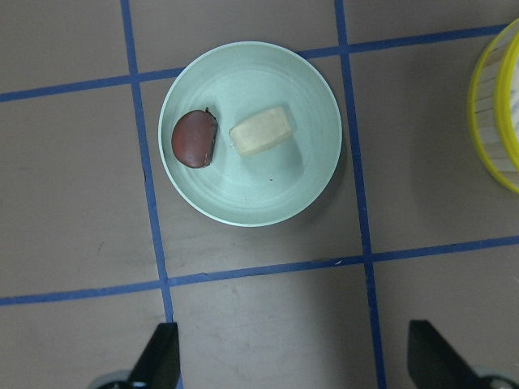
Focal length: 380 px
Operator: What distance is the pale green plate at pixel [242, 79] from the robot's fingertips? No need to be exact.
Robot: About 33 centimetres.
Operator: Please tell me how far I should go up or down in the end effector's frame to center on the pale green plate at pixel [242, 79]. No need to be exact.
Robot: Up by 16 centimetres.
